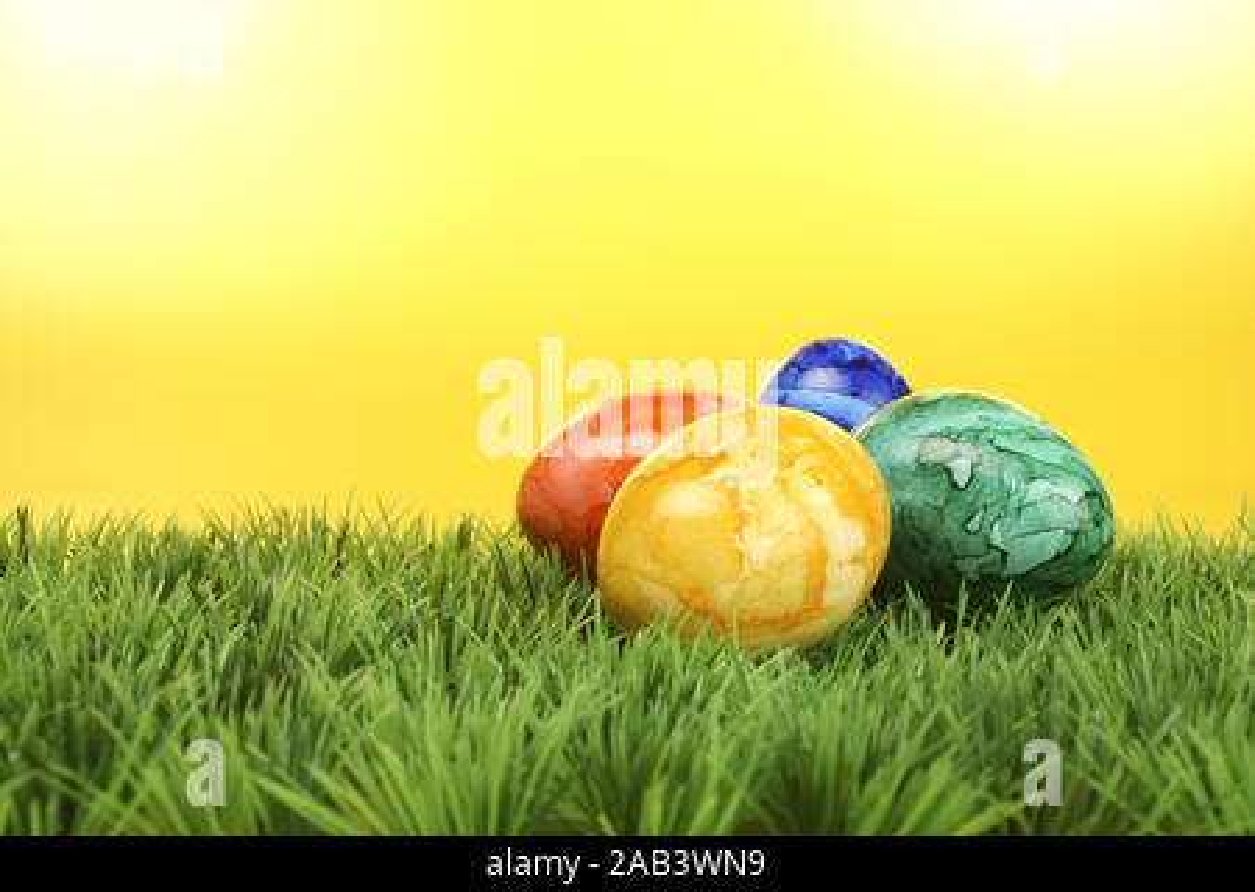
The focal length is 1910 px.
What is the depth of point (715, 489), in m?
0.349
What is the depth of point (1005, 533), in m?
0.374
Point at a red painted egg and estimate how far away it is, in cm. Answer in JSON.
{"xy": [598, 466], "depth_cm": 39.4}
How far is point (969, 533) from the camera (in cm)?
37.5
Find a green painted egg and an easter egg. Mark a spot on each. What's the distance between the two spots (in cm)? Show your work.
Green painted egg: at (985, 500), depth ≈ 37.5 cm
Easter egg: at (748, 531), depth ≈ 34.4 cm
Gap across the image ≈ 4.9 cm
Depth gap = 37.5 - 34.4 = 3.1 cm
Distance = √(gap across the image² + depth gap²) = √(4.9² + 3.1²) = 5.8 cm
